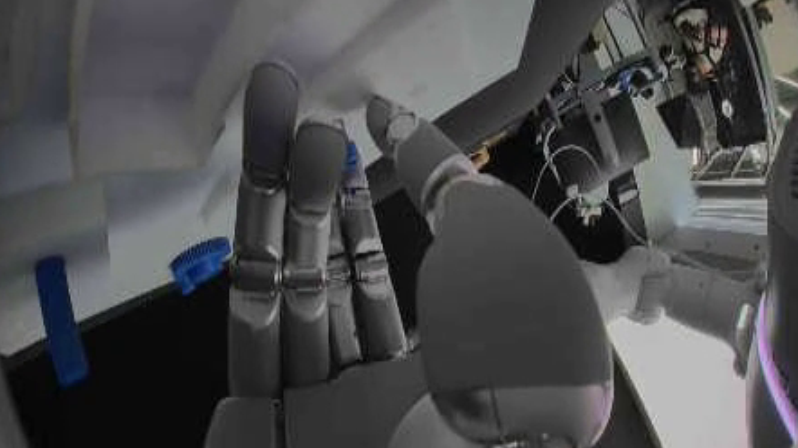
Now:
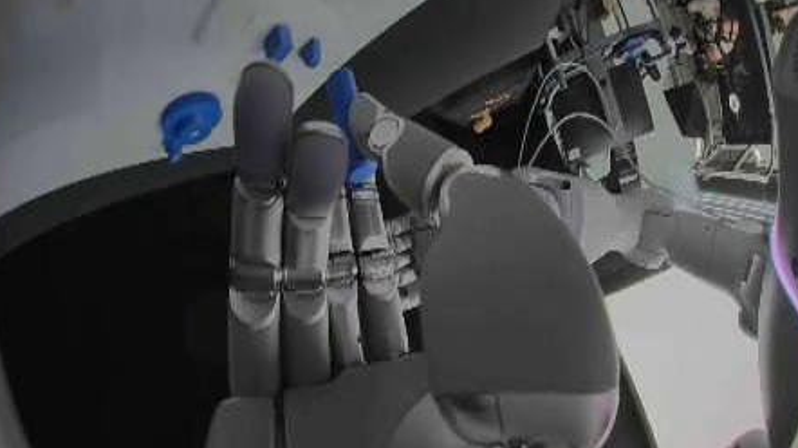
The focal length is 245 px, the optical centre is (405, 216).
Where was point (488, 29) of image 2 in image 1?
[488, 115]
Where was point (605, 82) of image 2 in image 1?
[600, 116]
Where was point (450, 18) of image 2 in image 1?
[452, 123]
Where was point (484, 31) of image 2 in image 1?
[484, 118]
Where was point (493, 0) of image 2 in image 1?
[494, 99]
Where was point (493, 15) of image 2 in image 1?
[493, 106]
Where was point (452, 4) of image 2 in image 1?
[454, 115]
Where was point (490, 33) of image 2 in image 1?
[489, 117]
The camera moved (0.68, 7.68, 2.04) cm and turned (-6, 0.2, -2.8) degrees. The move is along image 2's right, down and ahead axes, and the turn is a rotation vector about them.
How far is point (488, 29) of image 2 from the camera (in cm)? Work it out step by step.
Same point in image 1: (488, 115)
Lens distortion: too large to triangulate
Estimated depth ≈ 33.2 cm
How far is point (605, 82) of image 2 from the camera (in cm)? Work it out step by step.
Same point in image 1: (600, 116)
Lens distortion: too large to triangulate
Estimated depth ≈ 84.2 cm
